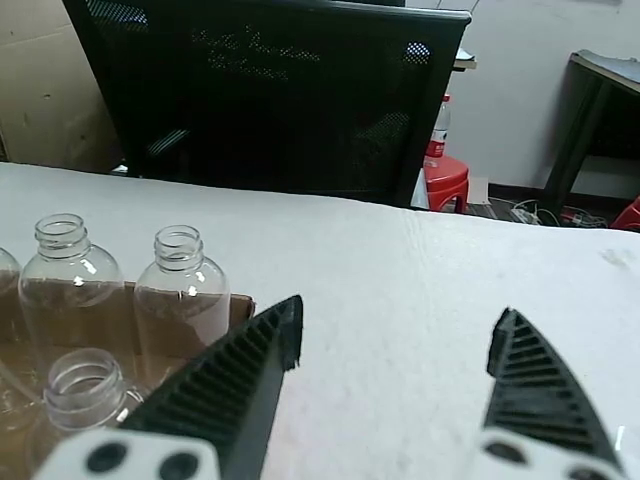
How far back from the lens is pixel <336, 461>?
23.2 cm
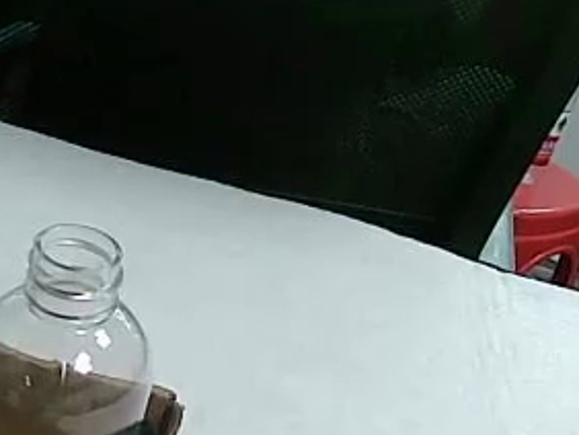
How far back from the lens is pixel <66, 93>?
63.6 cm
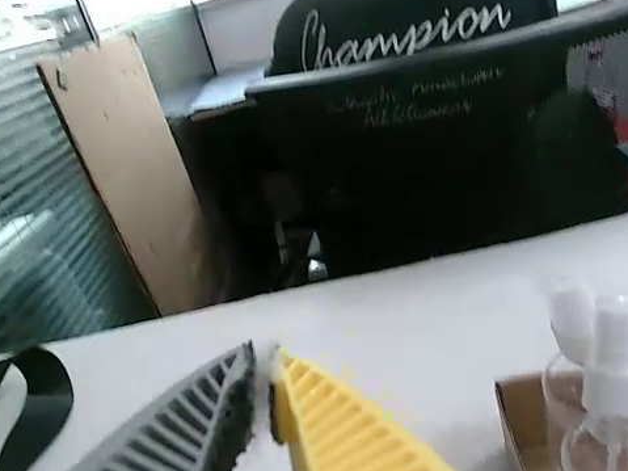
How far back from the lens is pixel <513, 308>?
47.1 cm
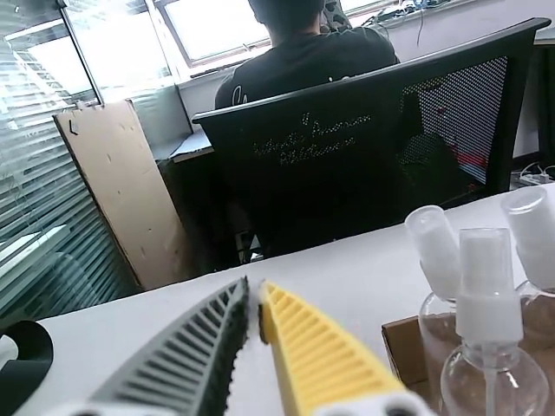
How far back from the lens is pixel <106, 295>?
110.5 cm
